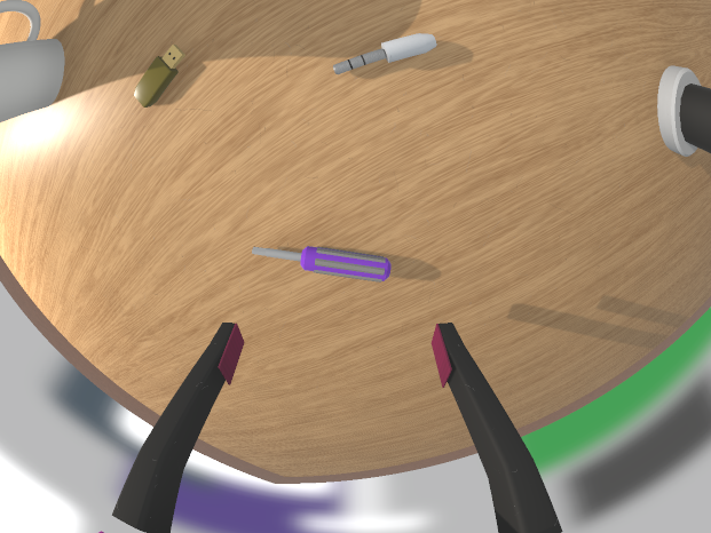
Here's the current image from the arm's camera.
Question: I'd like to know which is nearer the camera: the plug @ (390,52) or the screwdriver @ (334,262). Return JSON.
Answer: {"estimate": "plug"}

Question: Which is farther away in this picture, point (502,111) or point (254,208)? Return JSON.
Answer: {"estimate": "point (254,208)"}

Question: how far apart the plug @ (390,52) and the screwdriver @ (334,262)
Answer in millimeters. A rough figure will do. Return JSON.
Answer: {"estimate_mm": 134}

